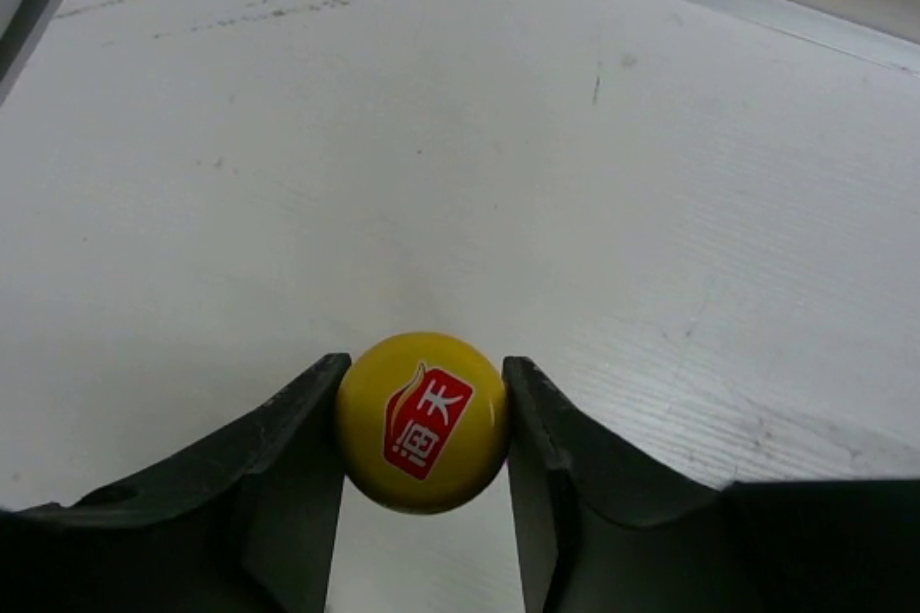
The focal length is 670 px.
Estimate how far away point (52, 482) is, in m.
0.314
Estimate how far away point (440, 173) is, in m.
0.341
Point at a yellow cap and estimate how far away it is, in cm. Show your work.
Location: (422, 438)
Opposite edges: (422, 333), (422, 512)
Apparent size = 512 - 333 = 179 px
True size: about 3.3 cm
Depth = focal length * true size / apparent size = 670 * 3.3 / 179 = 12.4 cm
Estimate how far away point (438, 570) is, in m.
0.302
